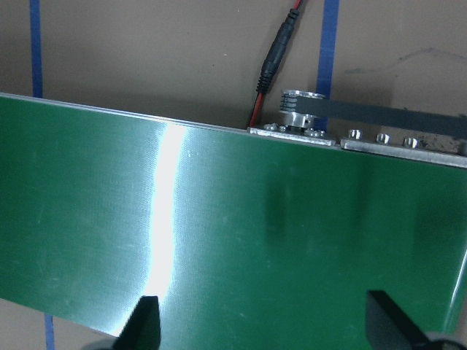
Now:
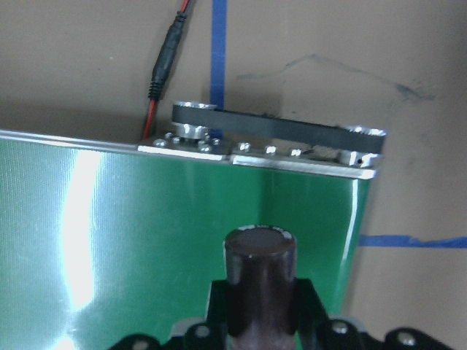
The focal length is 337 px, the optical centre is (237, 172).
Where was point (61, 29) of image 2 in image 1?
[184, 30]
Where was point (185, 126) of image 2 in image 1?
[293, 114]
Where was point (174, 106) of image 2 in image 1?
[282, 95]
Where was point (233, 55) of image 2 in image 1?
[342, 49]
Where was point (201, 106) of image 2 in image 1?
[309, 94]
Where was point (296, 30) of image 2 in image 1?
[412, 23]
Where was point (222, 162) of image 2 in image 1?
[332, 147]
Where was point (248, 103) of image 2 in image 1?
[355, 98]
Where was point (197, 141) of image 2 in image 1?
[303, 129]
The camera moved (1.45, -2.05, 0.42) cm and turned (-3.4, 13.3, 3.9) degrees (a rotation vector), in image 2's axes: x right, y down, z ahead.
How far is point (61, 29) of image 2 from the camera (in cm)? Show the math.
Match in image 1: (184, 30)
Lens distortion: small
Corrected for the turn = (184, 30) rotated by (3.4, -13.3, -3.9) degrees = (85, 2)
Disparity in y = 2 - 29 = -27 px
Pixels from centre = 2 - 172 = -170 px
Depth = (focal length * move down - pixels from centre * move ahead) / disparity = (337 * (-2.05) - (-170) * 0.42) / (-27) = (-690.85 - (-71.4)) / (-27) = -619.45 / (-27) = 22.9 cm
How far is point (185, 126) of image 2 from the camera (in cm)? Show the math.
Match in image 1: (293, 114)
Lens distortion: small
Corrected for the turn = (293, 114) rotated by (3.4, -13.3, -3.9) degrees = (210, 93)
Disparity in y = 93 - 126 = -33 px
Pixels from centre = 93 - 172 = -79 px
Depth = (focal length * move down - pixels from centre * move ahead) / disparity = (337 * (-2.05) - (-79) * 0.42) / (-33) = (-690.85 - (-33.18)) / (-33) = -657.67 / (-33) = 19.9 cm
